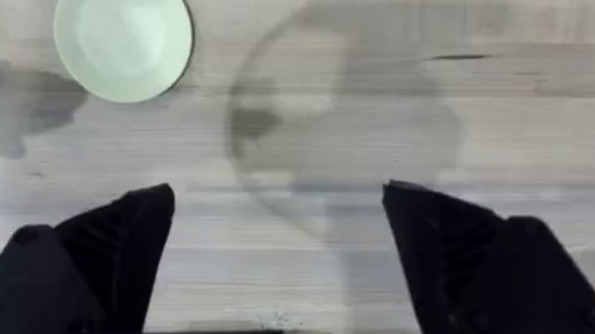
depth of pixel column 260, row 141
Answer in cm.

41.1

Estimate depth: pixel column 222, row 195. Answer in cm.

42.1

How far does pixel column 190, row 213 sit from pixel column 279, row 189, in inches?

3.3

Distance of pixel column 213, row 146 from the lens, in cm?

41.0

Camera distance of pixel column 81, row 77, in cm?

38.6

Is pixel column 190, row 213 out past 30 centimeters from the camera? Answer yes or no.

yes

